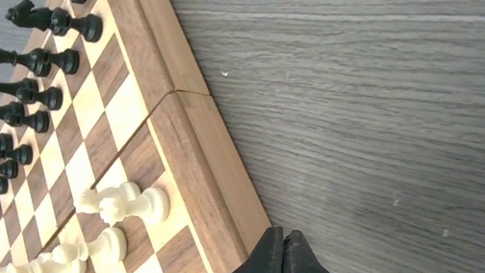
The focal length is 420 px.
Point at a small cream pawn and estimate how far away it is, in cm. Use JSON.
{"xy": [146, 208], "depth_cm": 19.4}
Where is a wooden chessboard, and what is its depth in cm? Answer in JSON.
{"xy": [138, 131], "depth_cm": 21.1}
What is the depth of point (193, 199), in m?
0.18
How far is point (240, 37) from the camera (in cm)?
20.1
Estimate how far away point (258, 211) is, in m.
0.19
